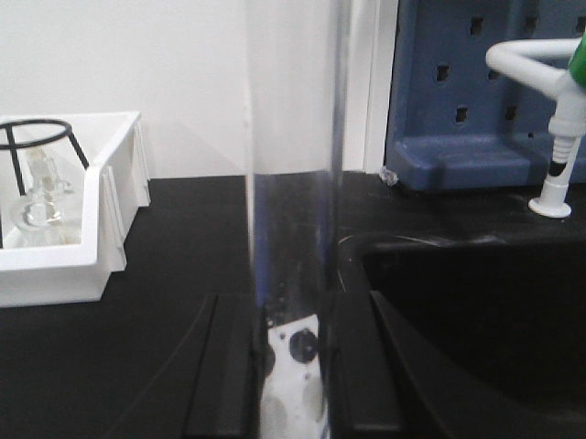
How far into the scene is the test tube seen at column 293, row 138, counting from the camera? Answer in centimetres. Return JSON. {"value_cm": 8.8}
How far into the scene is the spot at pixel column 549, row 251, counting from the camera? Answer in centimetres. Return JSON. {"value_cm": 48.7}
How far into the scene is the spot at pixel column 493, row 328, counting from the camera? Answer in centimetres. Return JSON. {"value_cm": 52.5}
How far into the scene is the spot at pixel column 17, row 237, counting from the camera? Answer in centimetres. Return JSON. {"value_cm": 44.6}
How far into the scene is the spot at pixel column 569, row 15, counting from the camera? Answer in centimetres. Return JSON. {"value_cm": 55.9}
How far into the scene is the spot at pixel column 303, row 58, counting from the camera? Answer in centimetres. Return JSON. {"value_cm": 8.3}
